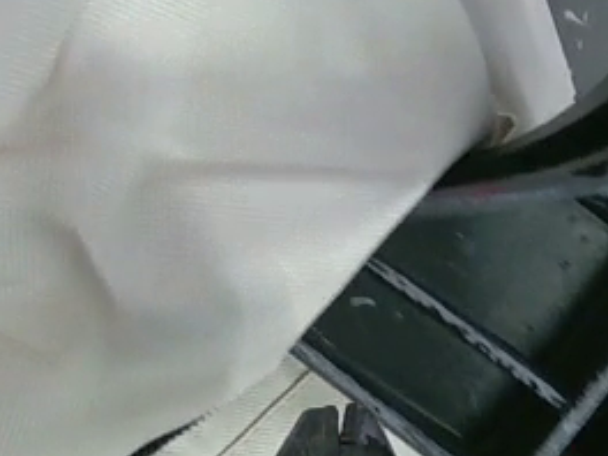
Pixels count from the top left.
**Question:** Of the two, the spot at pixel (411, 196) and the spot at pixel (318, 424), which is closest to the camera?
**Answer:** the spot at pixel (318, 424)

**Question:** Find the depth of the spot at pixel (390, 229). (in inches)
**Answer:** about 6.9in

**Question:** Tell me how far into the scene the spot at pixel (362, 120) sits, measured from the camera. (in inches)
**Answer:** about 7.4in

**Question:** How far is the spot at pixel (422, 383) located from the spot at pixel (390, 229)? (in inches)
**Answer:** about 1.2in

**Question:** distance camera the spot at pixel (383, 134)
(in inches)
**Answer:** about 7.4in

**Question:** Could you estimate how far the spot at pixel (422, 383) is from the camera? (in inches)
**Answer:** about 7.0in

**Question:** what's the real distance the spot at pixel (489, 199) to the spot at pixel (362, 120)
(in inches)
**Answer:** about 1.3in

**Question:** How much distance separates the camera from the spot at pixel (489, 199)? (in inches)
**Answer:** about 6.7in

